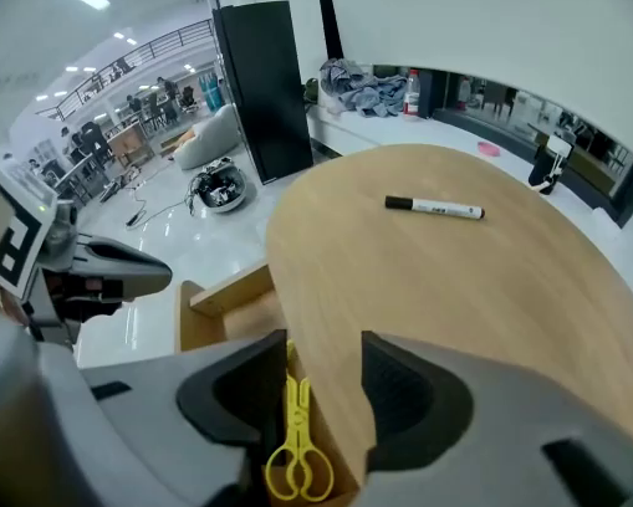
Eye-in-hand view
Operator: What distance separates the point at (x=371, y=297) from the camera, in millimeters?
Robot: 177 millimeters.
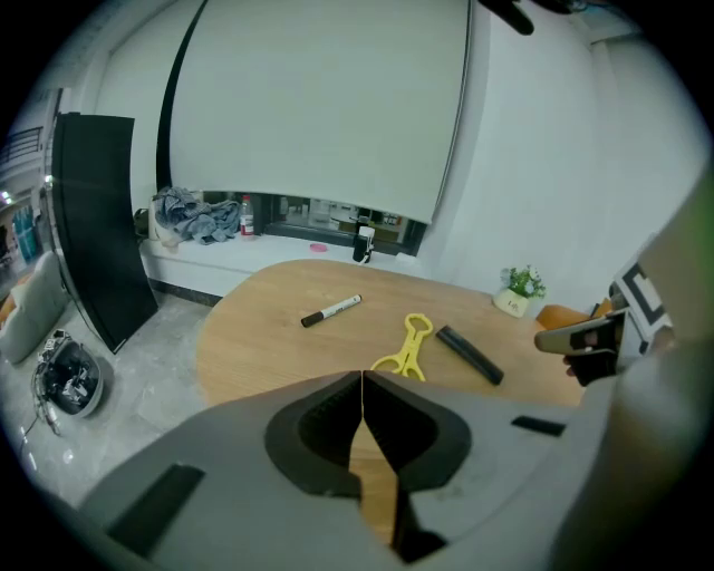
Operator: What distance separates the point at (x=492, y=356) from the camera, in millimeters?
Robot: 283 millimeters.
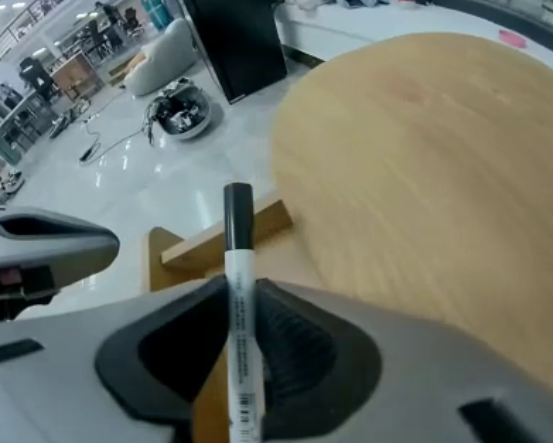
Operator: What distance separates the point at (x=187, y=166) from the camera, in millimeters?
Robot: 892 millimeters.
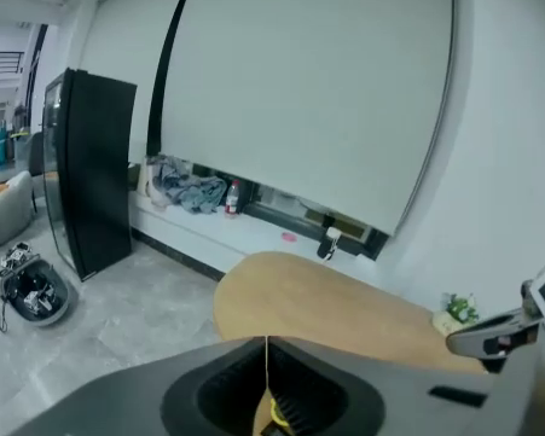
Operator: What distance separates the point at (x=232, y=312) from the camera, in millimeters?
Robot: 378 millimeters.
